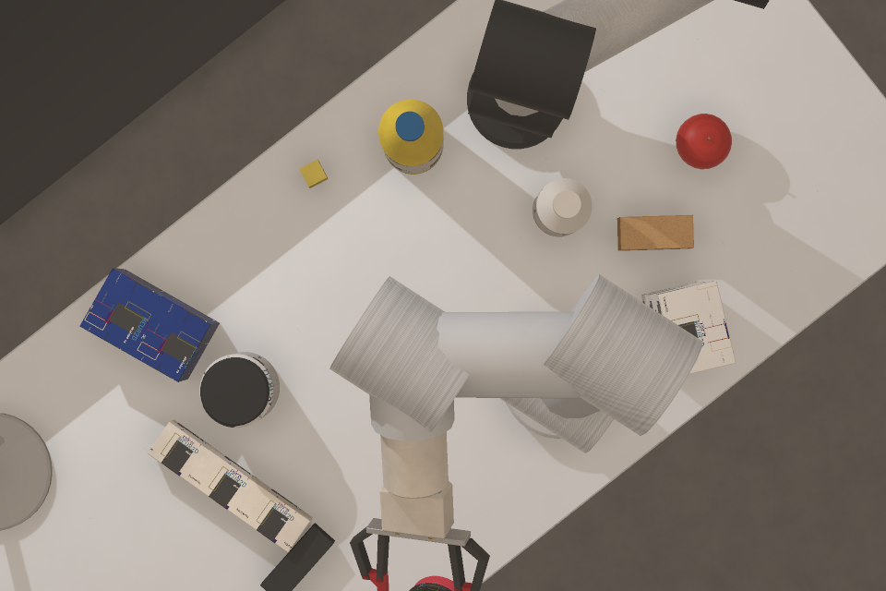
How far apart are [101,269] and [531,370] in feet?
4.972

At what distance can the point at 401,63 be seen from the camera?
198.8 centimetres

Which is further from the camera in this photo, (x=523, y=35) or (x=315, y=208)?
(x=315, y=208)

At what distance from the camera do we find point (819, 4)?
9.521 feet

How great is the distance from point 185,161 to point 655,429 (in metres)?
1.201

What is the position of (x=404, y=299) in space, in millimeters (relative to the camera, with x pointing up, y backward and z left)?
(-4, -1571, 35)

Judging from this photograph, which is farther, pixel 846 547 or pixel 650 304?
pixel 846 547

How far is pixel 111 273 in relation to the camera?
6.268 feet

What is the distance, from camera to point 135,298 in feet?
6.268

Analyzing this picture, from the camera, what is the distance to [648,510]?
9.516 ft

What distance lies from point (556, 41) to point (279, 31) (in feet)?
4.737

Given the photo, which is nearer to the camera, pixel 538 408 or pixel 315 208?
pixel 538 408

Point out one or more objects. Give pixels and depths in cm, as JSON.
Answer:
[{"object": "box", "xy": [149, 324], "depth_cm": 191.1}, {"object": "bottle", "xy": [412, 136], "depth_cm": 177.5}]

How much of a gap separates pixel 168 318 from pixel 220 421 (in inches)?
5.16

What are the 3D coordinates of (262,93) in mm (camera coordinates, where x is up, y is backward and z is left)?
(340, -2902, 304)

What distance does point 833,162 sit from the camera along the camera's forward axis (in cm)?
198.8

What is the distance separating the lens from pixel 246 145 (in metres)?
2.902

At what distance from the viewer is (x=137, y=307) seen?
6.268 feet
